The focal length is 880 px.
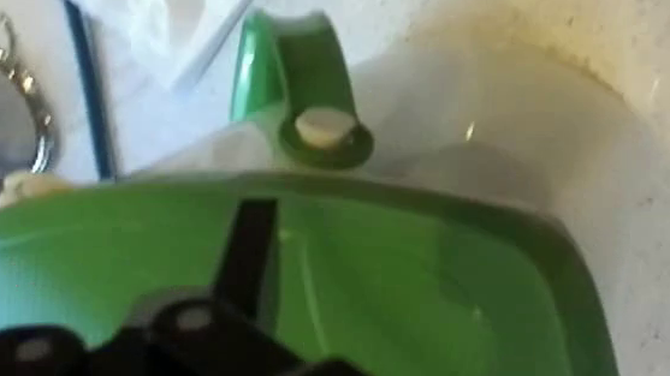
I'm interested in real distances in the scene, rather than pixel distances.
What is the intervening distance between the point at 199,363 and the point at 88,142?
1.606ft

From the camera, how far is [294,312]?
0.224 meters

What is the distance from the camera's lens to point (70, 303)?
248mm

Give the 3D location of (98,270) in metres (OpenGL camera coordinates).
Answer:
(-0.065, -0.023, -0.246)

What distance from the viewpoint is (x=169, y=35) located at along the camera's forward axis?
497 millimetres

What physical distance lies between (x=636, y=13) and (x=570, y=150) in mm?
71

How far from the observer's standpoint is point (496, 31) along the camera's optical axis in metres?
0.412

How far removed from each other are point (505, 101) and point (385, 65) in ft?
0.205

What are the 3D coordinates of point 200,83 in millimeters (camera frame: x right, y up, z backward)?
(-78, 61, -507)

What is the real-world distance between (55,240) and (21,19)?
34.6 cm

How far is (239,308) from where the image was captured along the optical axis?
0.127 m

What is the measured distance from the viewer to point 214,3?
0.472 meters

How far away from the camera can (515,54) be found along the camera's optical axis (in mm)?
407

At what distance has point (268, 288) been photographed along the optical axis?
0.142 meters

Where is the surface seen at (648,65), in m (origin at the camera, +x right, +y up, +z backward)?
(0.139, 0.055, -0.387)

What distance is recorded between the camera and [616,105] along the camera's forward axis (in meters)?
0.401
